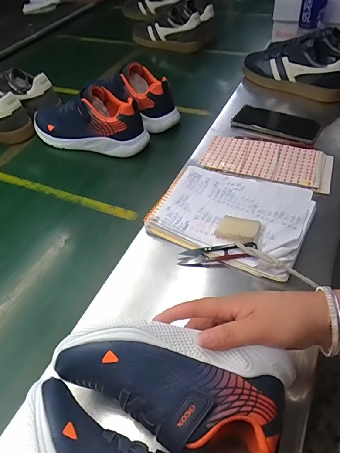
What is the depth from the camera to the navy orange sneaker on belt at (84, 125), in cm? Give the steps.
Edges: (33, 117), (149, 134)
Actual size parallel to the image plane ≈ 23.6 cm
Apparent size = √((149 − 33)² + (134 − 117)²) = 117 px
Focal length ≈ 340 px
Depth = focal length × actual size ÷ apparent size = 340 × 23.6 ÷ 117 = 68.6 cm
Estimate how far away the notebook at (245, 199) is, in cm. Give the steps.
Edges: (168, 188), (303, 241)
Actual size parallel to the image plane ≈ 21.4 cm
Apparent size = √((303 − 168)² + (241 − 188)²) = 145 px
Depth = focal length × actual size ÷ apparent size = 340 × 21.4 ÷ 145 = 50.2 cm
